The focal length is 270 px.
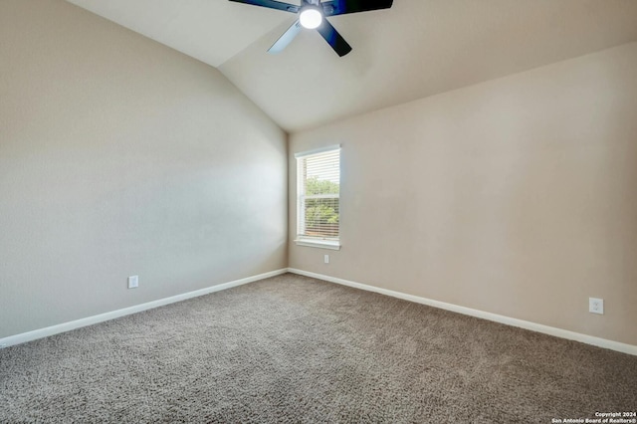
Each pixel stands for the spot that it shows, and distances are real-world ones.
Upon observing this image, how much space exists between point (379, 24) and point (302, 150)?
2.17 metres

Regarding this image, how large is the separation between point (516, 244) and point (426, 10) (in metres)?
2.22

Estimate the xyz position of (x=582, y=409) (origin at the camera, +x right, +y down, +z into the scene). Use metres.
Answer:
(1.45, 1.08, 1.47)

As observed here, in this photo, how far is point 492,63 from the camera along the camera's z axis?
2.46m

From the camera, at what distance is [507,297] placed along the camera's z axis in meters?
2.56

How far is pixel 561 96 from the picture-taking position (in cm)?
229

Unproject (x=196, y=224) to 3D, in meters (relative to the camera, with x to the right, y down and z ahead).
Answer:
(-1.53, 0.16, 3.35)

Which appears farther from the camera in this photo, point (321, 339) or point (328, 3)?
point (321, 339)

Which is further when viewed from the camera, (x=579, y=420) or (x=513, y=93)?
(x=513, y=93)

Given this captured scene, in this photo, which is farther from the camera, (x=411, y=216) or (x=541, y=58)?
(x=411, y=216)

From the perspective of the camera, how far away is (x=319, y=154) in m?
4.16

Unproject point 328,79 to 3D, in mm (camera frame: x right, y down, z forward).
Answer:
(125, -1588, 3193)

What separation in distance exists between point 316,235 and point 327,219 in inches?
14.3

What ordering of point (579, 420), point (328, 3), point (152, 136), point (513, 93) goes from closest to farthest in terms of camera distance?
point (579, 420) < point (328, 3) < point (513, 93) < point (152, 136)

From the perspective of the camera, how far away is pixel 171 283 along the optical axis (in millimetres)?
3139

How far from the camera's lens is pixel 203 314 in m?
2.83

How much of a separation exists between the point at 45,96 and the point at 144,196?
3.71 feet

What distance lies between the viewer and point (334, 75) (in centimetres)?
312

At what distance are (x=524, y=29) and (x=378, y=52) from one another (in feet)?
3.91

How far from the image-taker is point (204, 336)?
233 cm

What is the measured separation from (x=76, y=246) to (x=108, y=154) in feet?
3.02

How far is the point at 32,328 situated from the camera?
89.4 inches

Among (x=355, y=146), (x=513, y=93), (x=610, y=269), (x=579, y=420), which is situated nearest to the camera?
(x=579, y=420)
